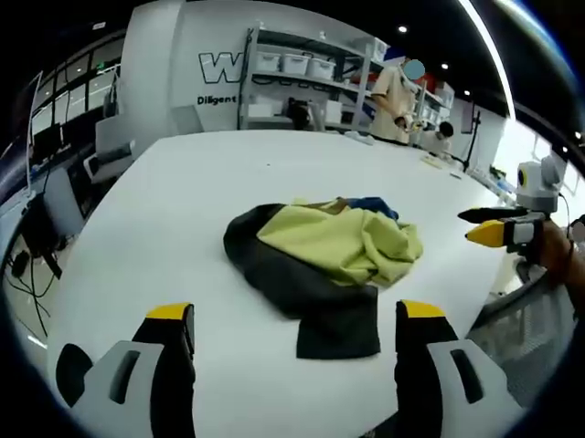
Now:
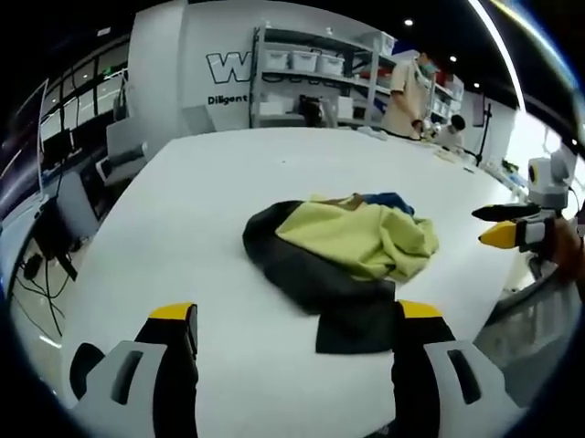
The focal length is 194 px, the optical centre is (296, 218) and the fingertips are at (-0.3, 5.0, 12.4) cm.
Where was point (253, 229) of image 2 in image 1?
[234, 231]
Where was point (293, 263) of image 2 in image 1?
[275, 267]
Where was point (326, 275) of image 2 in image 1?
[307, 279]
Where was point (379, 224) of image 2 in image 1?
[362, 228]
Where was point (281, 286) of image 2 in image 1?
[261, 290]
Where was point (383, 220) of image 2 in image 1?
[366, 224]
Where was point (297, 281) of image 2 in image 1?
[278, 285]
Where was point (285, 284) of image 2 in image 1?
[266, 288]
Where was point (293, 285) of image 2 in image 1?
[274, 289]
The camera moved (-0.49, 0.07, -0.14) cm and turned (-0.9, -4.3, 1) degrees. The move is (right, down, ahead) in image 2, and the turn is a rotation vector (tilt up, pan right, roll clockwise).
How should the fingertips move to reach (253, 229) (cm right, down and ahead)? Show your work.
Match in image 1: (234, 231)
Lens distortion: small
Without the rotation = (234, 231) rotated by (0.9, 4.3, -1) degrees = (250, 229)
Shift in x = 250 − 253 = -3 px, too small to triangulate
Depth ≈ 25.1 cm
Right of the camera = (x − centre x) × depth ÷ focal length = (253 − 296) × 25.1 ÷ 194 = -5.6 cm
Down from the camera = (y − centre y) × depth ÷ focal length = (229 − 218) × 25.1 ÷ 194 = 1.4 cm
Offset = (right, down, depth) − fingertips = (-5.6, 1.4, 25.1) − (-0.3, 5.0, 12.4) = (-5.3, -3.6, 12.7) cm
Between the fingers? no
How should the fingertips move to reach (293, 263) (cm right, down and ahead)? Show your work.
Match in image 1: (275, 267)
Lens distortion: small
Without the rotation = (275, 267) rotated by (0.9, 4.3, -1) degrees = (291, 264)
Shift in x = 291 − 293 = -2 px, too small to triangulate
Depth ≈ 21.7 cm
Right of the camera = (x − centre x) × depth ÷ focal length = (293 − 296) × 21.7 ÷ 194 = -0.3 cm
Down from the camera = (y − centre y) × depth ÷ focal length = (263 − 218) × 21.7 ÷ 194 = 5.0 cm
Offset = (right, down, depth) − fingertips = (-0.3, 5.0, 21.7) − (-0.3, 5.0, 12.4) = (0.0, 0.0, 9.3) cm
Between the fingers? no
